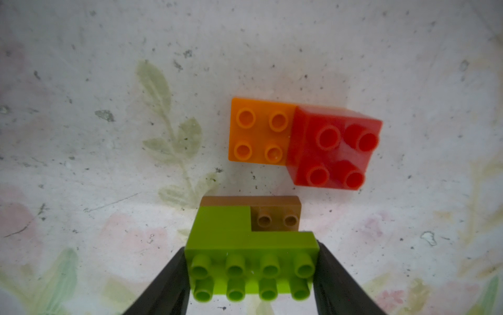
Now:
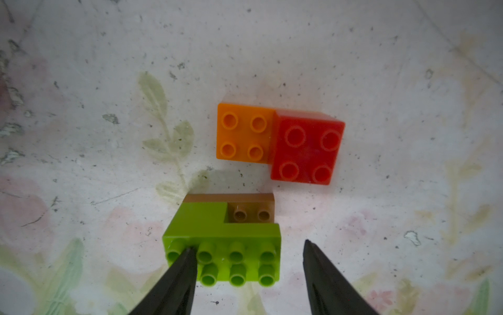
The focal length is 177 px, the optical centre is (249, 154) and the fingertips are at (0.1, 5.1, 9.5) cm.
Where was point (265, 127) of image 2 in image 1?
[286, 125]
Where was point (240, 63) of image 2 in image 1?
[257, 52]
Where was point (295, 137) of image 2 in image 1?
[327, 139]
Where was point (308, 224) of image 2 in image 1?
[323, 227]
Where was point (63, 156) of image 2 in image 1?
[50, 158]
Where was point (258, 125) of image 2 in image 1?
[278, 123]
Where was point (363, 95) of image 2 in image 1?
[391, 89]
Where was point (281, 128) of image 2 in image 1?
[311, 128]
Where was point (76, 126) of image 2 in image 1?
[63, 124]
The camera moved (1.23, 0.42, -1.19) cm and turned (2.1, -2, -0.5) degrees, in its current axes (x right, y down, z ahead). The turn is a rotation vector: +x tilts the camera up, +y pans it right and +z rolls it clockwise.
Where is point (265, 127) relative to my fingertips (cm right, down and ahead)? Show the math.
In image 1: (286, 125)
Lens distortion: small
With the camera's turn undone = (286, 125) rotated by (-2.1, 2, 0.5) degrees = (293, 132)
Shift in x = 293 - 265 = 28 px
Pixels from centre = 293 - 249 = 44 px
Depth = (focal length × move right - pixels from centre × move ahead) / shift = (177 × 1.23 - 44 × (-1.19)) / 28 = (217.71 - (-52.36)) / 28 = 270.07 / 28 = 9.6 cm
Right of the camera = (x - centre x) × depth / focal length = (265 - 249) × 9.6 / 177 = 0.9 cm
Down from the camera = (y - centre y) × depth / focal length = (127 - 154) × 9.6 / 177 = -1.5 cm
From the fingertips = (right, down, depth) - fingertips = (0.9, -1.5, 9.6) - (0.1, 5.1, 9.5) = (0.8, -6.6, 0.1) cm
Would closing now pinch that exact spot? no
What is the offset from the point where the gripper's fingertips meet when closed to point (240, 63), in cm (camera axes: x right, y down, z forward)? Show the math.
In image 1: (257, 52)
Lens distortion: small
With the camera's turn undone = (257, 52) rotated by (-2.1, 2, 0.5) degrees = (264, 60)
Shift in x = 264 - 240 = 24 px
Pixels from centre = 264 - 249 = 15 px
Depth = (focal length × move right - pixels from centre × move ahead) / shift = (177 × 1.23 - 15 × (-1.19)) / 24 = (217.71 - (-17.85)) / 24 = 235.56 / 24 = 9.8 cm
Right of the camera ≈ -0.5 cm
Down from the camera ≈ -4.7 cm
From the fingertips = (right, down, depth) - fingertips = (-0.5, -4.7, 9.8) - (0.1, 5.1, 9.5) = (-0.6, -9.8, 0.3) cm
Would closing now pinch that exact spot? no
